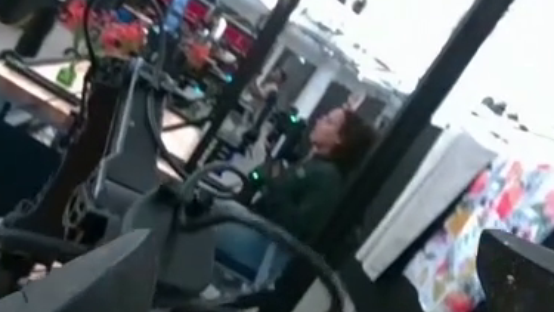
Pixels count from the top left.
Operator: how far between the point at <426, 80> and the point at <303, 224>
A) 2.35 metres
B) 1.42 metres
Robot: B
Operator: how far between the point at <308, 194> and the point at <192, 198>
A) 0.84 metres
B) 1.79 metres
Robot: B
Operator: how far between the point at <418, 30> and the point at <429, 286>
A) 2.09 metres
B) 15.72 metres
C) 8.02 metres
D) 4.09 metres
Robot: A
Operator: Please identify which of the point at <498, 200> and the point at <426, 80> is nearest the camera.
A) the point at <426, 80>
B) the point at <498, 200>
Robot: A
Operator: Checking: how far is the point at <303, 224> from my camera right now?
A) 3.48 metres
B) 2.01 metres
C) 10.42 metres
D) 6.02 metres
Robot: B
Operator: Which is farther out, the point at <429, 286> or the point at <192, 198>?
A) the point at <429, 286>
B) the point at <192, 198>
Robot: A
Operator: Find the distance between the point at <418, 30> and the camera.
A) 1.91 metres
B) 4.02 metres
C) 8.47 metres
Robot: B
